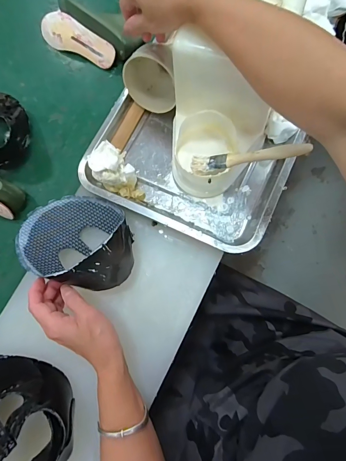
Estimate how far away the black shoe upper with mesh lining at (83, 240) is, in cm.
41.9
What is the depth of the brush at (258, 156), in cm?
38.3
